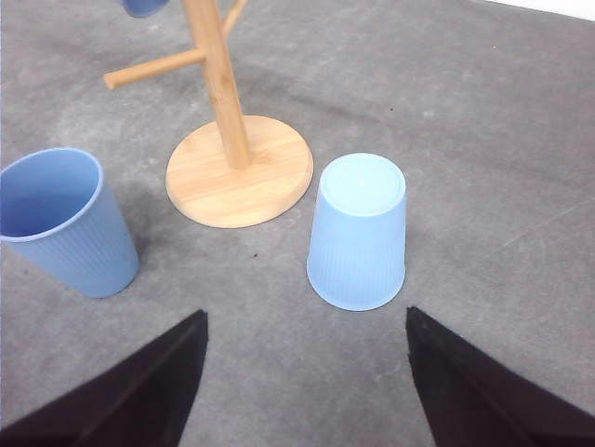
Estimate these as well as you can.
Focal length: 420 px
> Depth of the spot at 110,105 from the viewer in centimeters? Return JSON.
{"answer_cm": 51.8}
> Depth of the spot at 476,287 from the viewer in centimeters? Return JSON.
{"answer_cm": 34.7}
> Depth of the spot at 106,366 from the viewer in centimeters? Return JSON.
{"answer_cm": 32.4}
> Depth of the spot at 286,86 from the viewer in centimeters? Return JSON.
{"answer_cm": 52.3}
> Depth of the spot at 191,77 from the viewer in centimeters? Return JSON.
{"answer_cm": 54.4}
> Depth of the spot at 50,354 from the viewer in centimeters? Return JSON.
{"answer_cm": 33.2}
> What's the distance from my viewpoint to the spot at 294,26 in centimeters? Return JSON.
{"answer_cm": 60.6}
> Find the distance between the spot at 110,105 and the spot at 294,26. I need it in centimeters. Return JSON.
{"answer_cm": 27.7}
